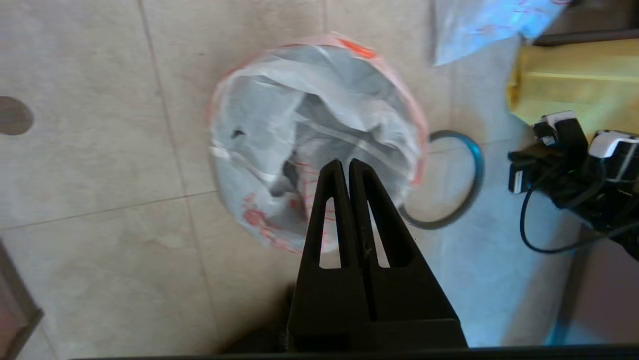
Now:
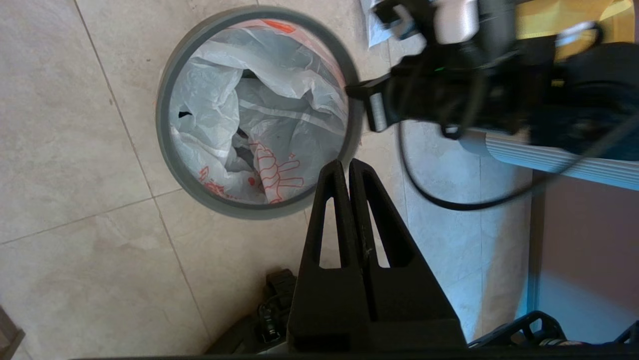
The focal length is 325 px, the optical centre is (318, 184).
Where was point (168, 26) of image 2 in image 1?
[226, 21]
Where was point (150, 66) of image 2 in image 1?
[202, 61]
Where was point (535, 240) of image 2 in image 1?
[571, 289]
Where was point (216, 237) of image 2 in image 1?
[242, 244]
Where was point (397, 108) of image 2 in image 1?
moved
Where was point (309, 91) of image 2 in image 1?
[379, 125]
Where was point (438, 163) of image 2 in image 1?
[483, 195]
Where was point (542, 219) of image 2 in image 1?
[584, 269]
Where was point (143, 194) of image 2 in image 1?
[175, 192]
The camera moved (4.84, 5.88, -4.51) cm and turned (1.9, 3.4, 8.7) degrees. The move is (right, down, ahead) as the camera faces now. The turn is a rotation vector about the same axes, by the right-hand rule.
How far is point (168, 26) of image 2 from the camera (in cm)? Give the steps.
Same point in image 1: (226, 21)
Lens distortion: small
With the camera's turn undone = (226, 21) rotated by (-1.9, -3.4, -8.7) degrees = (183, 48)
Shift in y = 48 - 26 = 22 px
Pixels from centre = 48 - 184 = -136 px
Depth = (focal length * move down - pixels from centre * move ahead) / shift = (325 * 5.88 - (-136) * (-4.51)) / 22 = (1911 - 613.36) / 22 = 1297.64 / 22 = 59.0 cm
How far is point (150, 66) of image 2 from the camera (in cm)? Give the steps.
Same point in image 1: (202, 61)
Lens distortion: small
With the camera's turn undone = (202, 61) rotated by (-1.9, -3.4, -8.7) degrees = (164, 91)
Shift in y = 91 - 66 = 25 px
Pixels from centre = 91 - 184 = -93 px
Depth = (focal length * move down - pixels from centre * move ahead) / shift = (325 * 5.88 - (-93) * (-4.51)) / 25 = (1911 - 419.43) / 25 = 1491.57 / 25 = 59.7 cm
